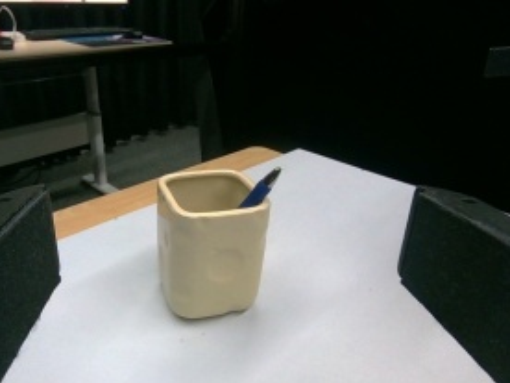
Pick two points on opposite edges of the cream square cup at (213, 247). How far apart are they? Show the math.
Real size: about 12.8 cm
Endpoints: (213, 171), (213, 315)
Size in the image = 315 - 171 = 144 px
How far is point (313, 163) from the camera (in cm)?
69.3
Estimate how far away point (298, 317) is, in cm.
36.0
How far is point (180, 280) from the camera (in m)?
0.326
